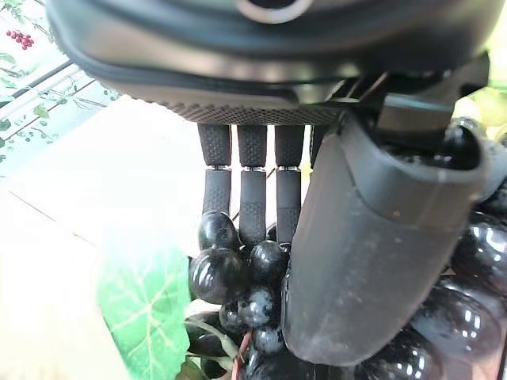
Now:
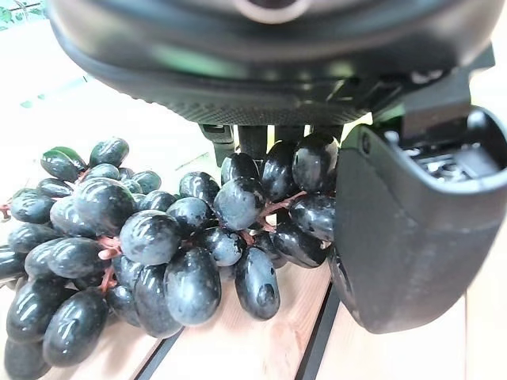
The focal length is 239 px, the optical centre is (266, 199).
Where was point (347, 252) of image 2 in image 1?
on the gripper
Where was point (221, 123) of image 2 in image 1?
on the gripper
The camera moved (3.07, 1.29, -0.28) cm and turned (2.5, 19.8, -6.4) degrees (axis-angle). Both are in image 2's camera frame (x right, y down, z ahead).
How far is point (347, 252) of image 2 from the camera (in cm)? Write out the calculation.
In image 1: it moves with the camera, so can't triangulate
Estimated depth ≈ 7.8 cm
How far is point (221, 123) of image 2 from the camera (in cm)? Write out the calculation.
In image 1: it moves with the camera, so can't triangulate
Estimated depth ≈ 8.5 cm
